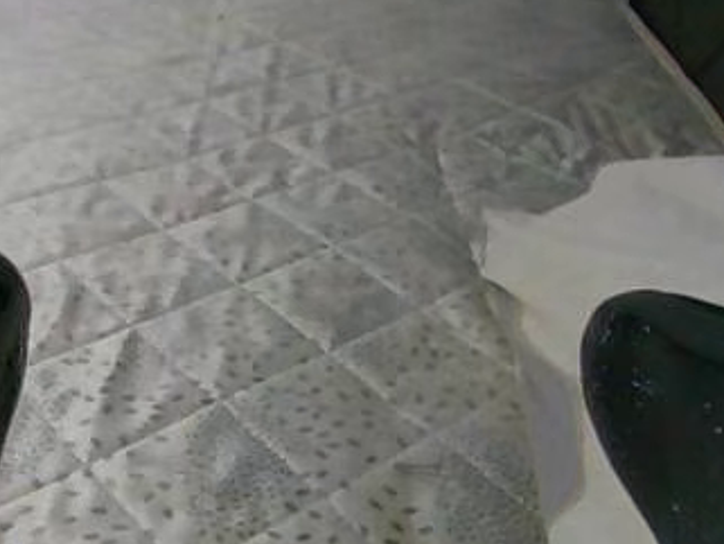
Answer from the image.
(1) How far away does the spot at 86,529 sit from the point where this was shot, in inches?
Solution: 19.3
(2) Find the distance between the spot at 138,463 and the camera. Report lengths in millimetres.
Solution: 534
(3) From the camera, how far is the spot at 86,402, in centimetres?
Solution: 56.6
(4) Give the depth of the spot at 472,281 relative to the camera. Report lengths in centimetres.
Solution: 74.2
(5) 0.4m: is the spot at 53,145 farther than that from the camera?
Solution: yes
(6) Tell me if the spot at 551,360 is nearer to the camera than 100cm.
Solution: yes
